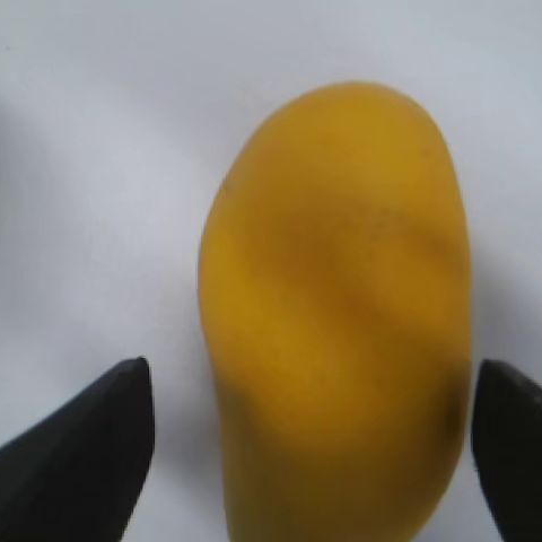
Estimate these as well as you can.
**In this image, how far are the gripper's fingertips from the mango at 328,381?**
11mm

